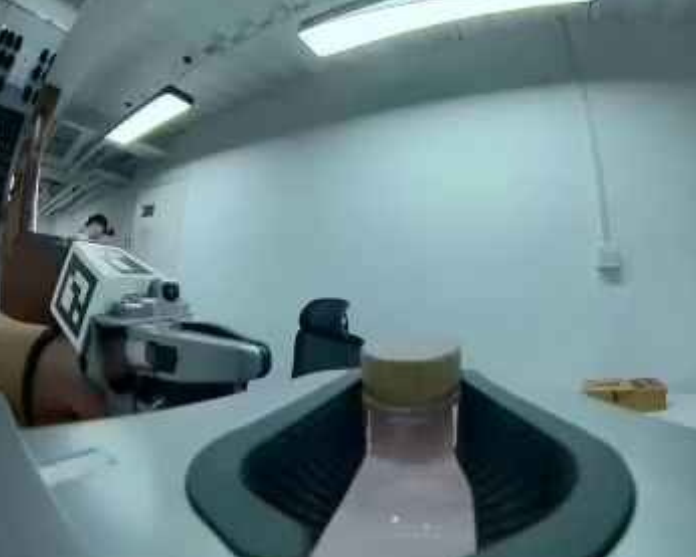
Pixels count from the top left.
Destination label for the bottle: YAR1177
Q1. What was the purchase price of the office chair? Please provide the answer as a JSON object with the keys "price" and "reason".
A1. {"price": null, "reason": "The price cannot be determined from the photo."}

Q2. How far does the camera sit from pixel (487, 159)? In m, please. Tell me briefly.
A2. The depth is 1.24 metres.

Q3. depth check: the tan cap located at (413, 373) vs pixel (300, 111), which is farther
Tell me briefly.
A3. My answer is pixel (300, 111).

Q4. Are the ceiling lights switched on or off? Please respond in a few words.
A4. Switched on

Q5. Find the distance between pixel (688, 147) and the camera. In m, please. Tell me briefly.
A5. It's roughly 0.72 metres from the lens.

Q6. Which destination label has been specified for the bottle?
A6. The destination label specified for the bottle is YAR1177.

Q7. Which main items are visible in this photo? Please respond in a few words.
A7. Bottle, grippers, office chair, cardboard box, ceiling lights

